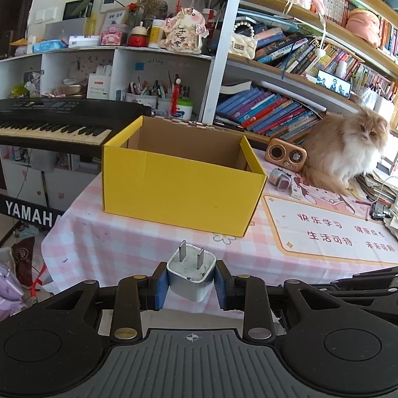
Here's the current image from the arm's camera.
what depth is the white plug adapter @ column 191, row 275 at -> 5.1in
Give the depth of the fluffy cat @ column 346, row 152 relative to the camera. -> 25.8in
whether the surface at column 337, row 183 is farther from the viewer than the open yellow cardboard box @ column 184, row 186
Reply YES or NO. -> YES
